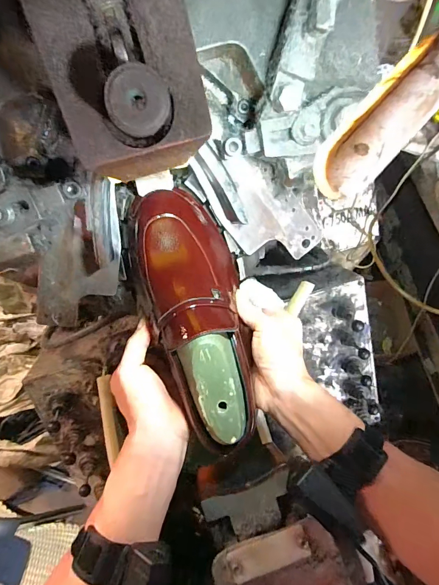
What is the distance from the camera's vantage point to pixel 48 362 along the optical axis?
2.203ft

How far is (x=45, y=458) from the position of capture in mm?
1352

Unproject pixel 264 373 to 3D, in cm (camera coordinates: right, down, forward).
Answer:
(4.5, 8.1, 36.1)

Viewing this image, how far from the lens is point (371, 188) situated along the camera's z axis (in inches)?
35.53

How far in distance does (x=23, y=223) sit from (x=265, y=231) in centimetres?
25.3

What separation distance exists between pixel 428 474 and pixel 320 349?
1.327ft

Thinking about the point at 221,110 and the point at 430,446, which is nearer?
the point at 221,110

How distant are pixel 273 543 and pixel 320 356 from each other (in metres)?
0.427

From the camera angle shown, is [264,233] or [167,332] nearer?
[167,332]

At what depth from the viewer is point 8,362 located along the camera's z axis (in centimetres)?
148.1

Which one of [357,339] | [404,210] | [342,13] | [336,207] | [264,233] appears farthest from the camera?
[404,210]

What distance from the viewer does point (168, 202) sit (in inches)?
15.20

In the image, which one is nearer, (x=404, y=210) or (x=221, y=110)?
(x=221, y=110)

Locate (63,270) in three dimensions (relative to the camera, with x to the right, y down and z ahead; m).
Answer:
(-0.164, -0.023, 0.374)

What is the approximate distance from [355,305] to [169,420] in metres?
0.516

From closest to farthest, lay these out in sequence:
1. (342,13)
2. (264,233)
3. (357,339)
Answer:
(342,13)
(264,233)
(357,339)

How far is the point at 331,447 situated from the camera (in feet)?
1.122

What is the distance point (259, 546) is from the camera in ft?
1.235

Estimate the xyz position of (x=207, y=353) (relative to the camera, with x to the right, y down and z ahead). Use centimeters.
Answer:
(-1.1, 5.3, 31.7)

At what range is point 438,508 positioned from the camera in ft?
1.108

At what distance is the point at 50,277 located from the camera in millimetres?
373

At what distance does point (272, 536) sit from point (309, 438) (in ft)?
0.421

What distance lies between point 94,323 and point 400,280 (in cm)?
116.0
